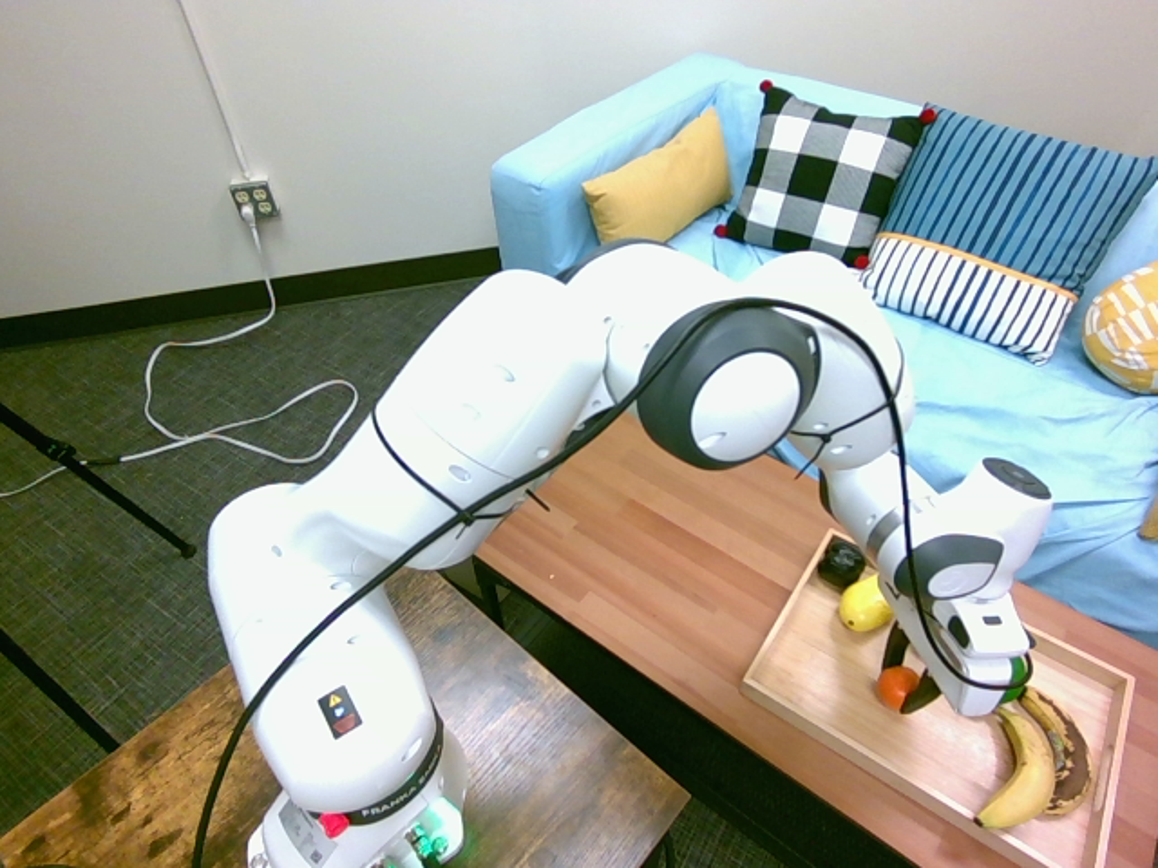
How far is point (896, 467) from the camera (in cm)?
74.3
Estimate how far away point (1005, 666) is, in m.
0.73
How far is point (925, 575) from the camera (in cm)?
67.0
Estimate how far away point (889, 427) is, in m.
0.53
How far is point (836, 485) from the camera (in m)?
0.75
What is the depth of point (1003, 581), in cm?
72.8
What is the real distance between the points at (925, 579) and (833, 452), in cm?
22.0
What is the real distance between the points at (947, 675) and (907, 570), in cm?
18.9
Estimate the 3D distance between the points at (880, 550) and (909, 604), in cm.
19.8
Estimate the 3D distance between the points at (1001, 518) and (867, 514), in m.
0.12
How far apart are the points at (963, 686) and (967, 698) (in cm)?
1.4
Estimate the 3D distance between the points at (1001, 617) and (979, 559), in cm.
12.1
